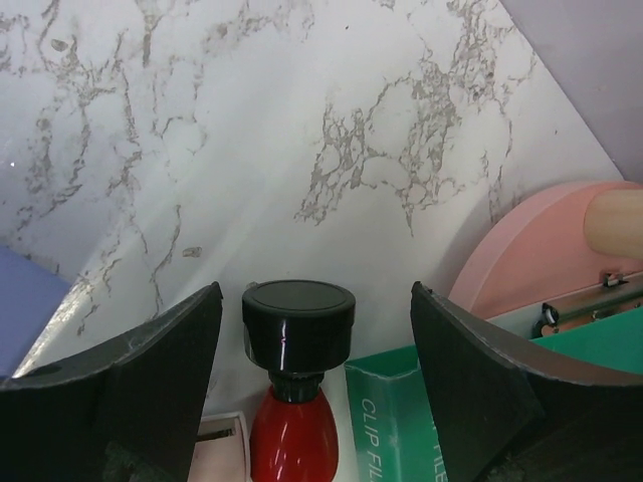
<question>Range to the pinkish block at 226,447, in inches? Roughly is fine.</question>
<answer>5</answer>
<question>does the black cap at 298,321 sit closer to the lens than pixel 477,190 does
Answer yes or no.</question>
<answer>yes</answer>
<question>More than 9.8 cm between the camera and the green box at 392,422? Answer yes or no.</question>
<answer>yes</answer>
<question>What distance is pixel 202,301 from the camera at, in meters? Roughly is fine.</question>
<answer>0.13</answer>
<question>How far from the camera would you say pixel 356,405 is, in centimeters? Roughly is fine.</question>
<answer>15</answer>
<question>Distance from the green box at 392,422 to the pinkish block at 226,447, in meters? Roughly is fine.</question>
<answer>0.06</answer>
